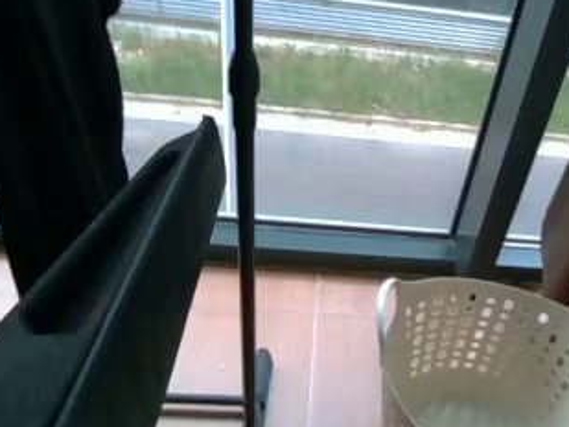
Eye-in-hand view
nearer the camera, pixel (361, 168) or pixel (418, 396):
pixel (418, 396)
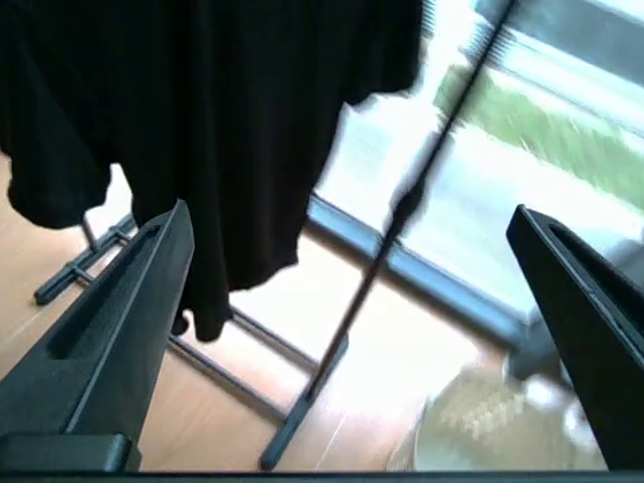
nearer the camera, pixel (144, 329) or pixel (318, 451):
pixel (144, 329)
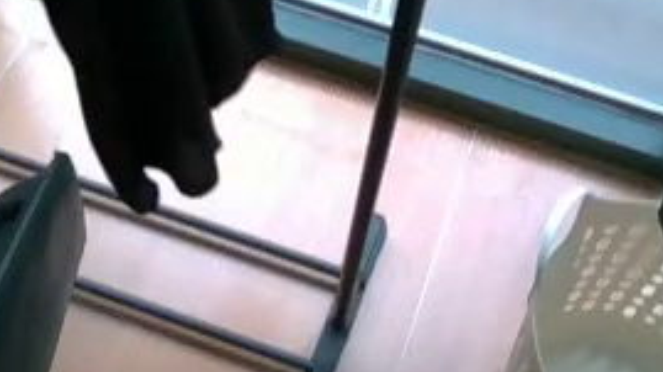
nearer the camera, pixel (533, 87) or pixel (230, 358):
pixel (230, 358)
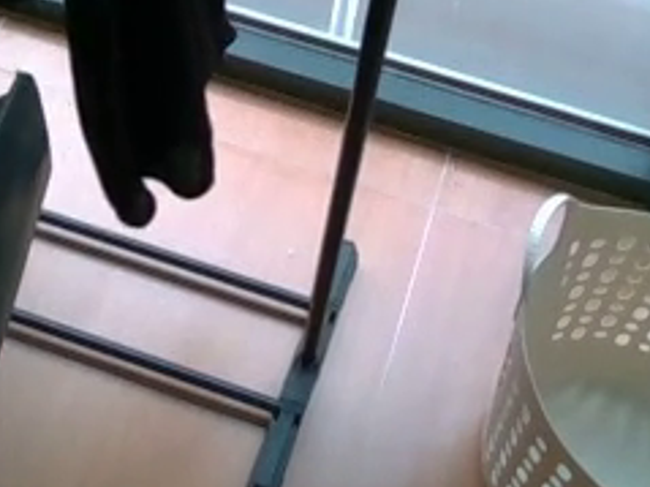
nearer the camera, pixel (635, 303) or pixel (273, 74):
pixel (635, 303)
